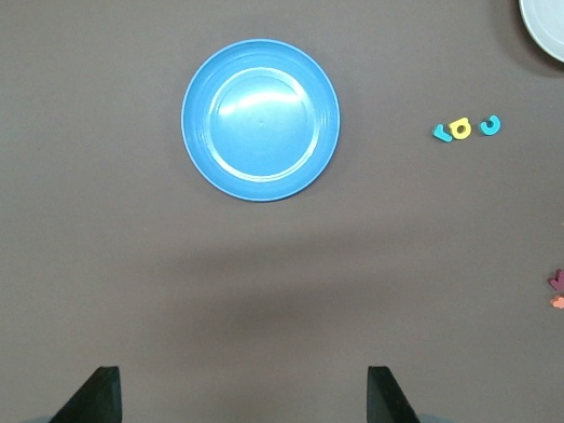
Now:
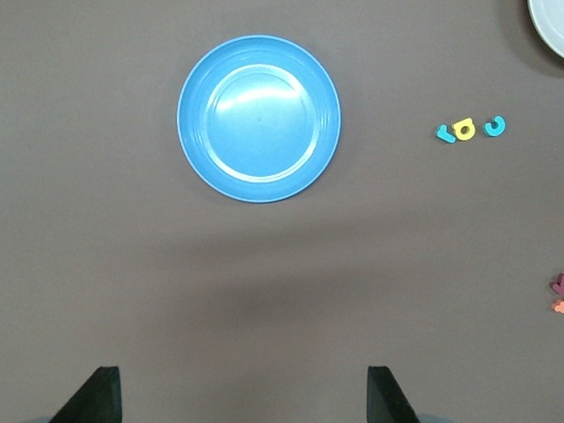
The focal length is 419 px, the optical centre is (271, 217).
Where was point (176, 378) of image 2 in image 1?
[180, 376]
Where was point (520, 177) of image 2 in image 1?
[516, 175]
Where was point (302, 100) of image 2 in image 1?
[302, 102]
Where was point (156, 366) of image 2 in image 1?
[161, 364]
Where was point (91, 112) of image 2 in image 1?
[97, 115]
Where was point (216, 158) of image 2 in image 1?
[219, 158]
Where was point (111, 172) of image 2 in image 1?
[117, 173]
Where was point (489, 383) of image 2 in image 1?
[490, 379]
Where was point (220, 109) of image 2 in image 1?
[223, 111]
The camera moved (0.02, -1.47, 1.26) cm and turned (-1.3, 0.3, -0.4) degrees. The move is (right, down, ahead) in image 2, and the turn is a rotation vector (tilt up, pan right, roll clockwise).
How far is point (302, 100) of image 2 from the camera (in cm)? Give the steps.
In image 1: (302, 102)
Lens distortion: small
With the camera's turn undone = (302, 102) rotated by (1.3, -0.3, 0.4) degrees = (301, 92)
Parallax in y = 92 − 100 = -8 px, too small to triangulate
Depth ≈ 51.9 cm
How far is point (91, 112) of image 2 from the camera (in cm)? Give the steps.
In image 1: (97, 115)
Lens distortion: small
With the camera's turn undone = (97, 115) rotated by (1.3, -0.3, 0.4) degrees = (94, 103)
Parallax in y = 103 − 112 = -9 px, too small to triangulate
Depth ≈ 52.7 cm
